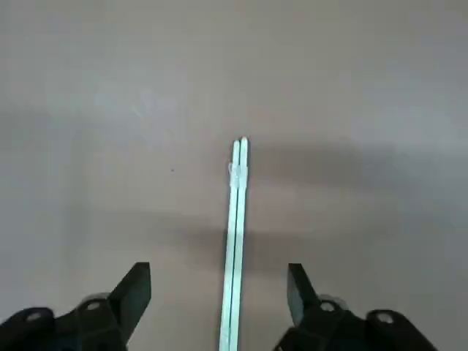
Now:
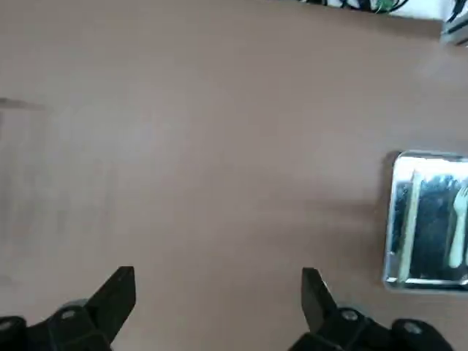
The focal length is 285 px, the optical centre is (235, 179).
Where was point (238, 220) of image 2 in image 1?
[347, 269]
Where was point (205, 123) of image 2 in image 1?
[288, 50]
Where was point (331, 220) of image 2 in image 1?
out of view
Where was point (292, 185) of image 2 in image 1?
out of view
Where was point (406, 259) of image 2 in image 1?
out of view
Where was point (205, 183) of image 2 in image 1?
[282, 187]
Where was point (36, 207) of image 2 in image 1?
out of view
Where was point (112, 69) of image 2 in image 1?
out of view
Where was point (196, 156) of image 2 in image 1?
[264, 126]
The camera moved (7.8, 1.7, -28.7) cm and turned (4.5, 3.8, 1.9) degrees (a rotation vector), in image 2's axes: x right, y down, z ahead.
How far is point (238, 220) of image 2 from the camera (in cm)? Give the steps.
Same point in image 1: (347, 269)
Lens distortion: small
Corrected for the turn = (347, 269) rotated by (-4.5, -3.8, -1.9) degrees = (332, 288)
Disparity in x = 332 − 238 = 94 px
Pixels from centre = 332 − 235 = 97 px
Depth = (focal length × move right − pixels from centre × move ahead) ÷ disparity = (285 × 7.8 − 97 × (-28.7)) ÷ 94 = (2223 − (-2783.9)) ÷ 94 = 5006.9 ÷ 94 = 53.3 cm
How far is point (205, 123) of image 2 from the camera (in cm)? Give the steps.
Same point in image 1: (288, 50)
Lens distortion: small
Corrected for the turn = (288, 50) rotated by (-4.5, -3.8, -1.9) degrees = (264, 76)
Disparity in x = 264 − 205 = 59 px
Pixels from centre = 264 − 235 = 29 px
Depth = (focal length × move right − pixels from centre × move ahead) ÷ disparity = (285 × 7.8 − 29 × (-28.7)) ÷ 59 = (2223 − (-832.3)) ÷ 59 = 3055.3 ÷ 59 = 51.8 cm
